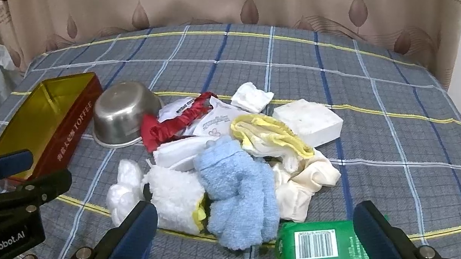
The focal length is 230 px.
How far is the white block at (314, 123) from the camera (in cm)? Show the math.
Real size: about 7.8 cm
Opposite edges: (289, 103), (334, 139)
Size in the image = sqrt((334 - 289)^2 + (139 - 103)^2) = 58 px
Distance from the camera = focal length * real size / size in the image = 230 * 7.8 / 58 = 30.9 cm
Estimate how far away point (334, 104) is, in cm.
36.5
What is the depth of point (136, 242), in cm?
7.9
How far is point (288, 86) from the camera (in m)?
0.393
